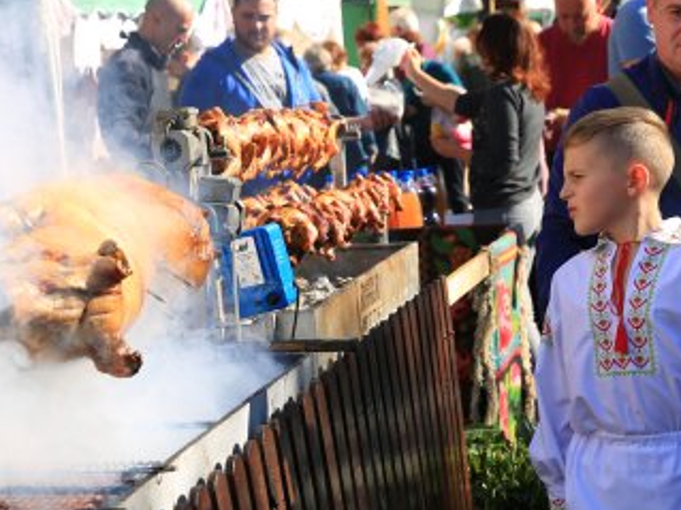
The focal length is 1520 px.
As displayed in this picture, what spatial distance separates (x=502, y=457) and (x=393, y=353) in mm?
1415

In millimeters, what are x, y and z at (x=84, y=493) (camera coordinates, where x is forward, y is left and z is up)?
(3022, 514, -480)

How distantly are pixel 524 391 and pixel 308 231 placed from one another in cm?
194

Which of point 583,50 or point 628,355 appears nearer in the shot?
point 628,355

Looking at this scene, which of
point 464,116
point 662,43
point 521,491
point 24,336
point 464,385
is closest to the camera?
point 24,336

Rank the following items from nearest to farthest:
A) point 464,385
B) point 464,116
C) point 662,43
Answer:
1. point 662,43
2. point 464,385
3. point 464,116

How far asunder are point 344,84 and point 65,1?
2588mm

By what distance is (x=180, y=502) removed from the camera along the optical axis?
2808 millimetres

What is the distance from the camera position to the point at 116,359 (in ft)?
11.0

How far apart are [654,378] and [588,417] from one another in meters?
0.21

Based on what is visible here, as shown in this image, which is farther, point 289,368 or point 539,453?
point 289,368

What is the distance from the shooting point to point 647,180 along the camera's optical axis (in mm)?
3508

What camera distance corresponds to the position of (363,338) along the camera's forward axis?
4.35 meters

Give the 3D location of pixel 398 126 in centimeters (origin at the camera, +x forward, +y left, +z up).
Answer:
(1356, -50, 113)

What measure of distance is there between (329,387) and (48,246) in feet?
2.66

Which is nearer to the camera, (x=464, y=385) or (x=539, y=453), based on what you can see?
(x=539, y=453)

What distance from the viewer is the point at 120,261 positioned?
11.2 feet

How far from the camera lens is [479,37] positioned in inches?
302

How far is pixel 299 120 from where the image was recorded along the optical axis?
6.56m

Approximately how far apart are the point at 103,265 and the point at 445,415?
218 cm

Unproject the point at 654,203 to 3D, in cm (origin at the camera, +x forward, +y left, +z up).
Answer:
(356, -72, 12)

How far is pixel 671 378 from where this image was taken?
3.35 meters

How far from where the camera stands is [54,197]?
383 centimetres
